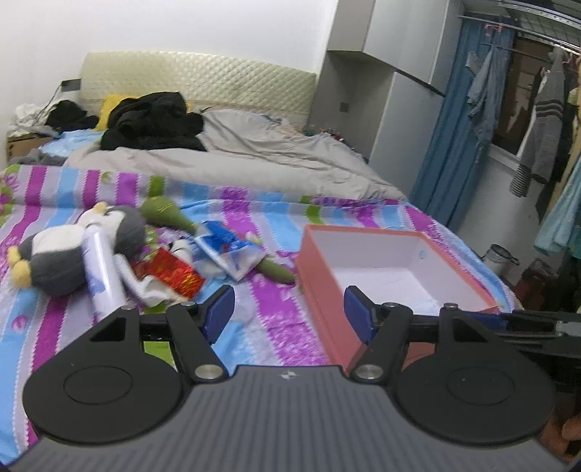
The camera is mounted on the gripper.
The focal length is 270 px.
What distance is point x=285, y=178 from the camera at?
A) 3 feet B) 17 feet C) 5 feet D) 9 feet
A

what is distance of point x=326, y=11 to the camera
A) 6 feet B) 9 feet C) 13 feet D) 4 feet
A

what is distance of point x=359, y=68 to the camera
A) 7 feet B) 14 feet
A

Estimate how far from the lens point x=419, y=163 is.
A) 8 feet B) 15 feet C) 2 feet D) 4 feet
A

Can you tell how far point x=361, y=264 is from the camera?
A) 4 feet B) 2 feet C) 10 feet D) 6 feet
B

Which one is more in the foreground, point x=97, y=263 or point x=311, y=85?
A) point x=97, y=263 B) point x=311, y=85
A

